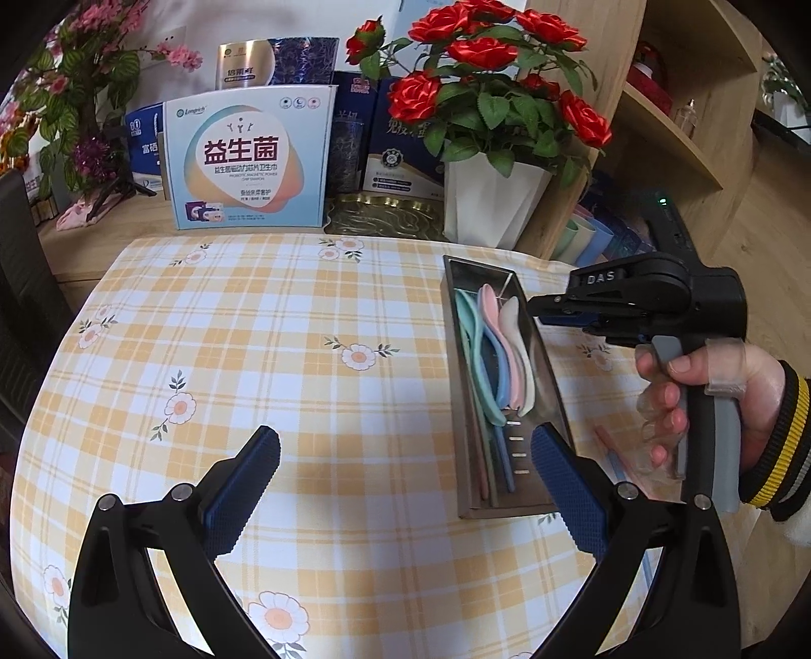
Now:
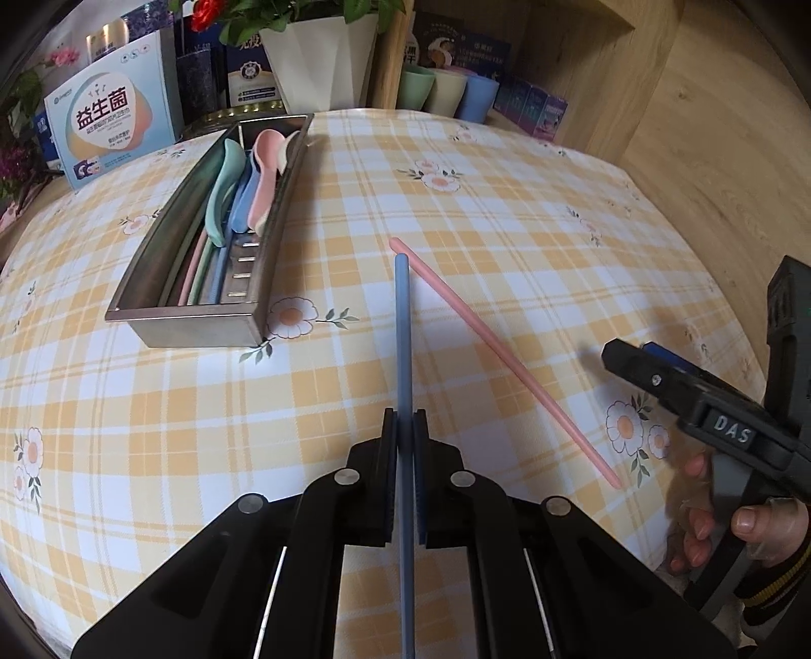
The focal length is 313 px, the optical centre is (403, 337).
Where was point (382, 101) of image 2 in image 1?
[539, 249]
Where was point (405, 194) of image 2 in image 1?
[588, 376]
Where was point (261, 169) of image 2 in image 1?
[503, 341]
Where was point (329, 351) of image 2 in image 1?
hidden
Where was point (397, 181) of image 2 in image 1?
[579, 360]
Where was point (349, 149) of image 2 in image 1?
hidden
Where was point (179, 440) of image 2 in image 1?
[507, 585]
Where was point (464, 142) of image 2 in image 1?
hidden
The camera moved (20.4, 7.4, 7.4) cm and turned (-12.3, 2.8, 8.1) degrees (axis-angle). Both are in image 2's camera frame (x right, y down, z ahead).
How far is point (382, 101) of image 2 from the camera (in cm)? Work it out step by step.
In image 1: (539, 249)
Lens distortion: too large to triangulate
Depth ≈ 35.6 cm
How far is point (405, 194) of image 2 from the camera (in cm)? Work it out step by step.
In image 1: (588, 376)
Lens distortion: too large to triangulate
Depth ≈ 26.1 cm
